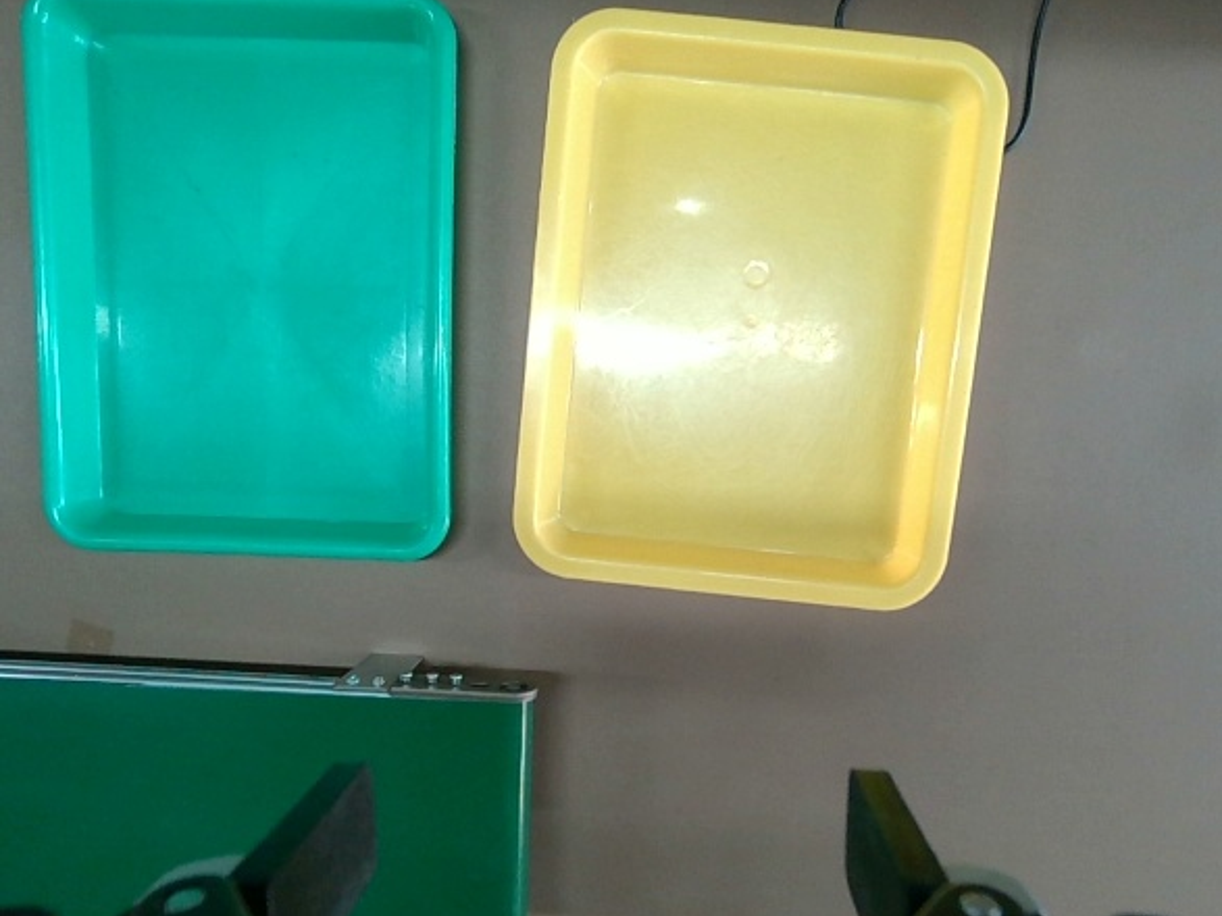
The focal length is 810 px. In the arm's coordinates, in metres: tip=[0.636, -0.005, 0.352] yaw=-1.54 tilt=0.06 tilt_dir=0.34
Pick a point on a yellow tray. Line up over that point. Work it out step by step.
Yellow tray: pixel (771, 194)
Spot straight below the gripper: (658, 557)
Error right in the picture ≈ 0.071 m
Error up in the picture ≈ 0.222 m
Picture right, in the arm's axes = (cos(yaw), sin(yaw)) = (cos(-1.54), sin(-1.54)) = (0.031, -1.000)
Picture up, in the arm's axes = (-sin(yaw), cos(yaw)) = (1.000, 0.031)
Move = error right · picture right + error up · picture up = 0.071 · (0.031, -1.000) + 0.222 · (1.000, 0.031) = (0.224, -0.064) m
Target = tip + move = (0.636, -0.005) + (0.224, -0.064) = (0.860, -0.069) m
Length of the move = √(0.224² + (-0.064)²) = 0.233 m
Lined up before moving (within 0.02 m)? 0.233 ≥ 0.02, so no
